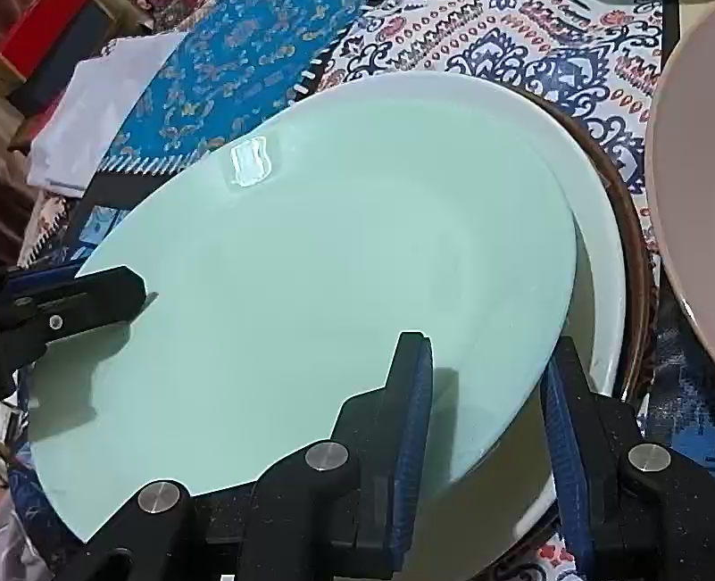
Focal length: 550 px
* **the surface at 79,128-the surface at 668,177 closer to camera:** the surface at 668,177
* **the surface at 489,228 or the surface at 274,226 farther away:** the surface at 274,226
* **camera depth of the surface at 66,359:** 7.1 in
